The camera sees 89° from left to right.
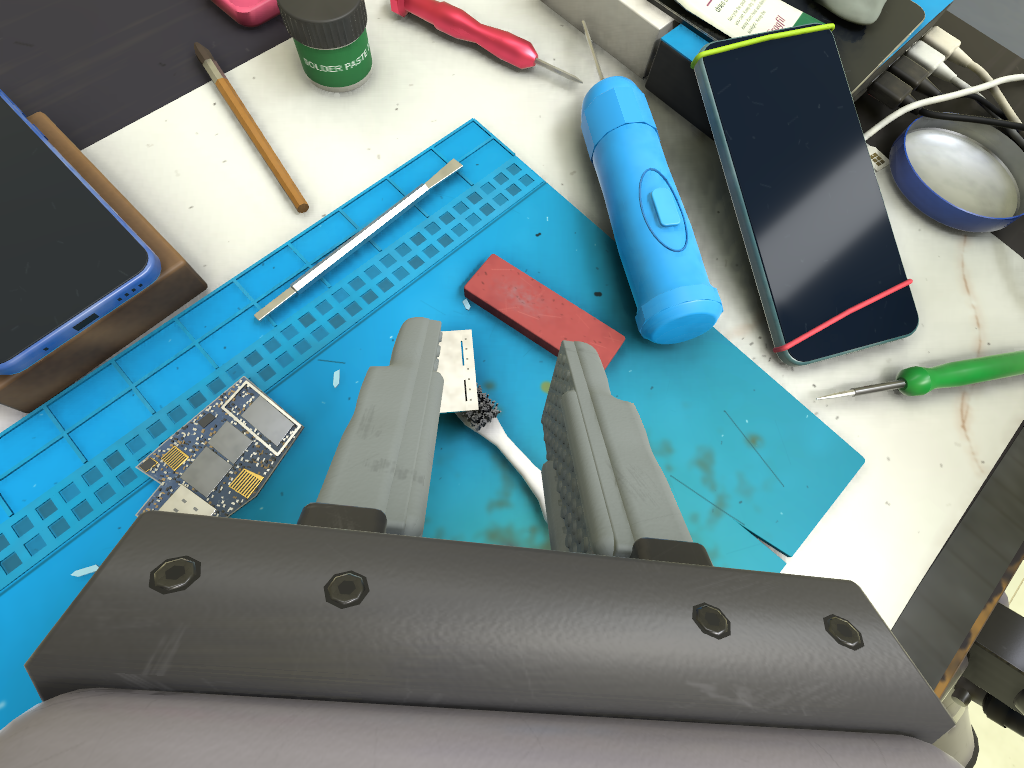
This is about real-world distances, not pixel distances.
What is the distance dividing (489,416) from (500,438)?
12 mm

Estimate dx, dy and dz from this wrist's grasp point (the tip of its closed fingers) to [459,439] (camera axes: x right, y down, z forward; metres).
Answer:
(-0.017, 0.026, 0.063)

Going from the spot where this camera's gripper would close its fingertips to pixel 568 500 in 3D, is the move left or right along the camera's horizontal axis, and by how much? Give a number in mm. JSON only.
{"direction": "right", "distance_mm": 18}

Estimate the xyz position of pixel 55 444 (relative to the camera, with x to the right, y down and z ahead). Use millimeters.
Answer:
(-178, 24, 205)

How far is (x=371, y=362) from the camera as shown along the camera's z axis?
0.225m

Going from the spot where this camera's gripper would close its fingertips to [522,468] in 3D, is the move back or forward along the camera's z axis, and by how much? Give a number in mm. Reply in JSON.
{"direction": "forward", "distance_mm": 53}

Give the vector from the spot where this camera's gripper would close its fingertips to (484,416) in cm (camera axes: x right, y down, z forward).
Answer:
(-0.6, 1.7, 5.8)

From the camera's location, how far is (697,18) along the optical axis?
10.63 inches

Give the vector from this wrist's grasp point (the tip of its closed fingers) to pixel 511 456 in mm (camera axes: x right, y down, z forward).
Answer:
(5, 32, 54)

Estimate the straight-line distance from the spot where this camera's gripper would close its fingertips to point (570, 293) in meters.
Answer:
0.104

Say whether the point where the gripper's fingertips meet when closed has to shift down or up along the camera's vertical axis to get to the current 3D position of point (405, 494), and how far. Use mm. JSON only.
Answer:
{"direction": "down", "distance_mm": 22}

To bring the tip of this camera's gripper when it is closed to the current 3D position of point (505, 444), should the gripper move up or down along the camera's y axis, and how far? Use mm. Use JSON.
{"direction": "down", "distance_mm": 28}

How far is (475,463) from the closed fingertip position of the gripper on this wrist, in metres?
0.071

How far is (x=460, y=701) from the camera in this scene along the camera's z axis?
51 mm

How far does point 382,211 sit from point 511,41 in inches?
4.86

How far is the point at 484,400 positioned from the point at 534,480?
0.037 metres

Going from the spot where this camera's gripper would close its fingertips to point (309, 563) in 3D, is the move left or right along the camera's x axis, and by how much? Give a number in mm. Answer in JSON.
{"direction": "left", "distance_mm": 18}

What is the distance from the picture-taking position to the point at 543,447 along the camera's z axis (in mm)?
218

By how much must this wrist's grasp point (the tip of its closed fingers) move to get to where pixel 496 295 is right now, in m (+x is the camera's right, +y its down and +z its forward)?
(-0.002, -0.036, 0.078)

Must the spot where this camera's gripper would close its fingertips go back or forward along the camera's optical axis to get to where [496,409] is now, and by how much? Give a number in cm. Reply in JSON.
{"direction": "forward", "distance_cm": 5.2}
